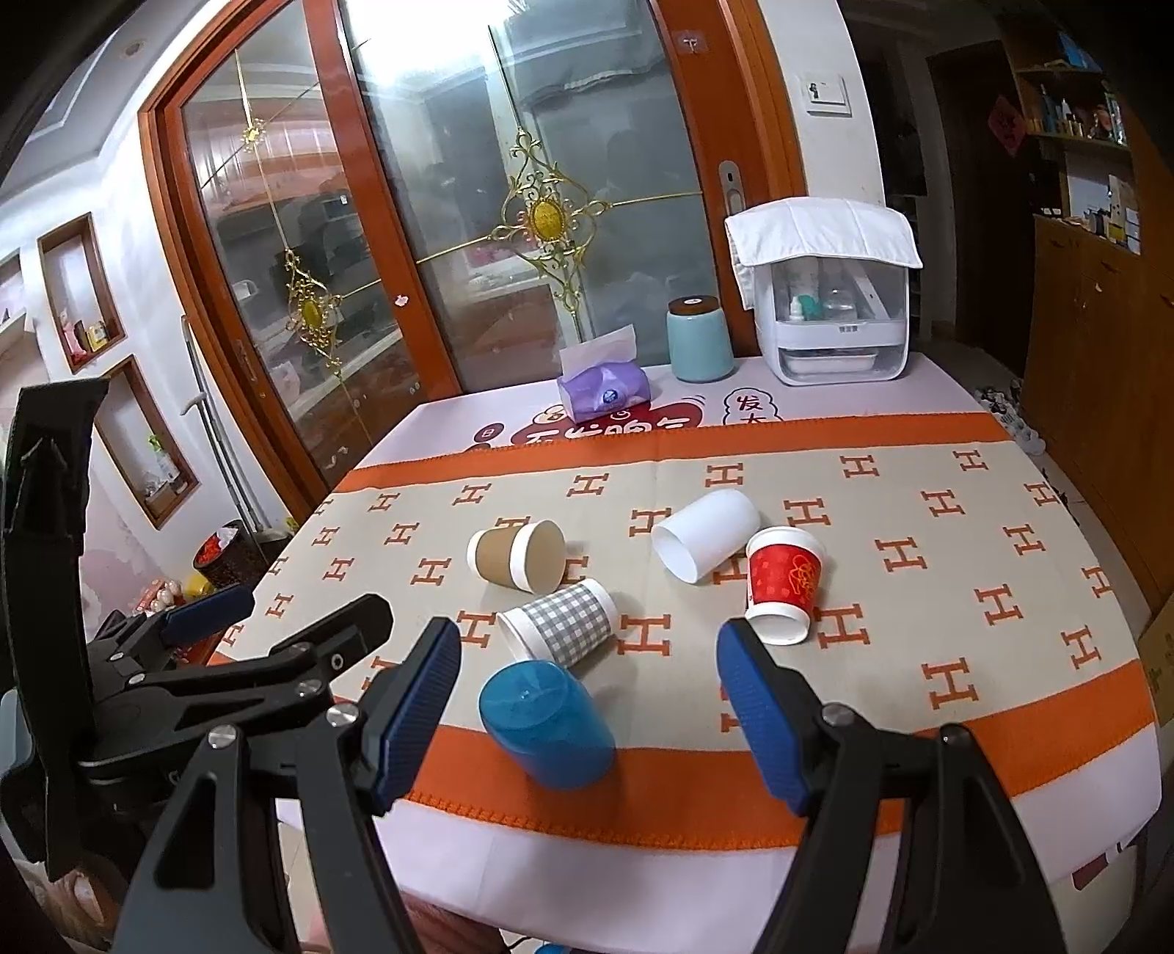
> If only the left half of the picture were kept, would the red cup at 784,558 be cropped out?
yes
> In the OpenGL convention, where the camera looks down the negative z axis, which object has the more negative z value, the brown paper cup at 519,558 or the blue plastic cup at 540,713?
the brown paper cup
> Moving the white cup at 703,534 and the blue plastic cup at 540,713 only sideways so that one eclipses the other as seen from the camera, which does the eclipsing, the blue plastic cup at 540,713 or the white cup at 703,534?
the blue plastic cup
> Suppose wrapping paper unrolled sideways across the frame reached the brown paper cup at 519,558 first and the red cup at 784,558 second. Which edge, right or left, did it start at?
left
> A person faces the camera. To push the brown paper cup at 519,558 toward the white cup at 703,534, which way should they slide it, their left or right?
left
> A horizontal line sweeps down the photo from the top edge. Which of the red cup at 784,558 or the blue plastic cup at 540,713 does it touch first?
the red cup
